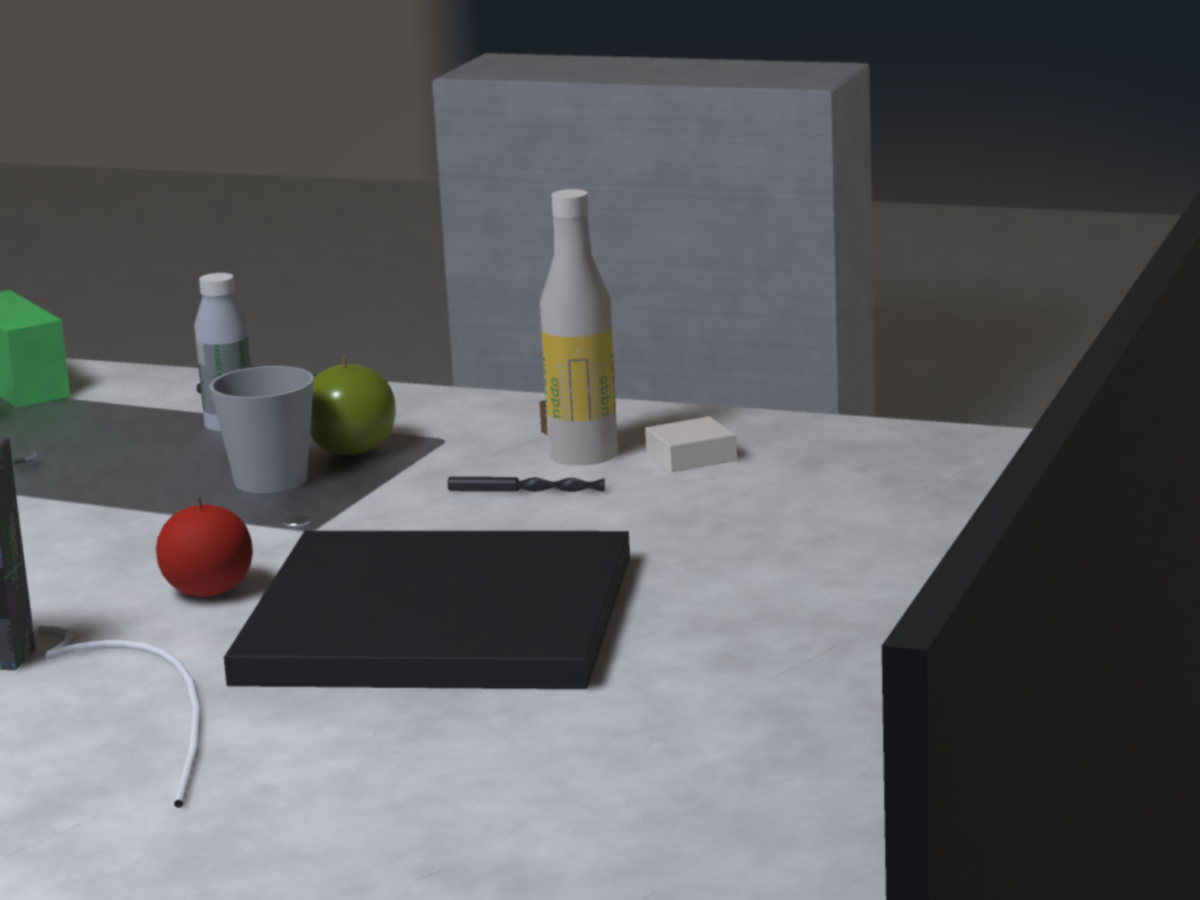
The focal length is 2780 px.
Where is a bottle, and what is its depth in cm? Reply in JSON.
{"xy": [219, 338], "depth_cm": 247.5}
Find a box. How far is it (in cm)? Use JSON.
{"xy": [434, 611], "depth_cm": 201.7}
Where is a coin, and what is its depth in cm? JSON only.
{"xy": [297, 521], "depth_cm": 226.8}
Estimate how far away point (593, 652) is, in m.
1.960
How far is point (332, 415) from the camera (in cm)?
238.3
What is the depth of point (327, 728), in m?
1.892
